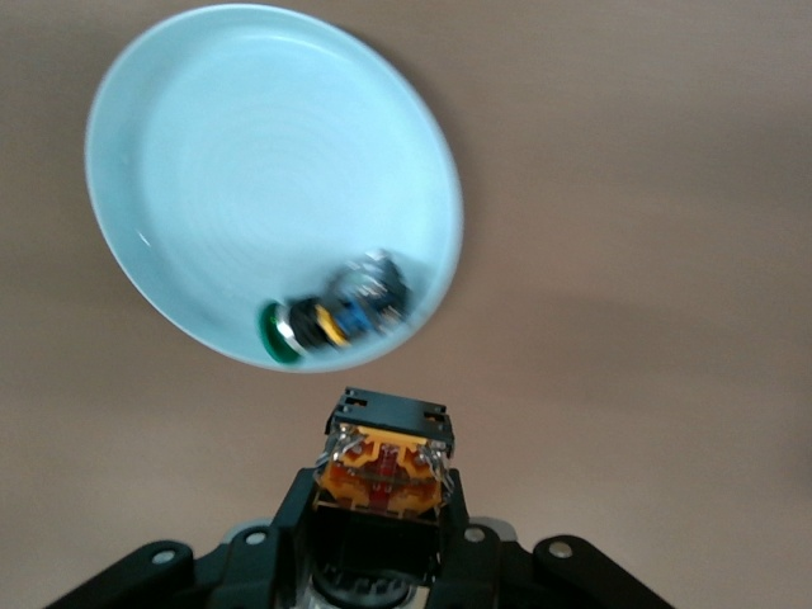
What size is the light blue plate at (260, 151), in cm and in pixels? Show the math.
Real span ≈ 18.5 cm
Edge pixels: (131, 44), (416, 330)
Span in pixels = √((416 - 131)² + (330 - 44)²) = 404 px
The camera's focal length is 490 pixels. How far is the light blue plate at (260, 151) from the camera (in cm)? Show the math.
Depth = focal length · real span / span in pixels = 490 · 18.5 / 404 = 22.4 cm
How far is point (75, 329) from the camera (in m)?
0.312
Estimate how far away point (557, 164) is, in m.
0.238
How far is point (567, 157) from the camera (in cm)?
23.7
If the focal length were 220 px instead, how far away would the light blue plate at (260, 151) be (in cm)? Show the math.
Depth = focal length · real span / span in pixels = 220 · 18.5 / 404 = 10.1 cm
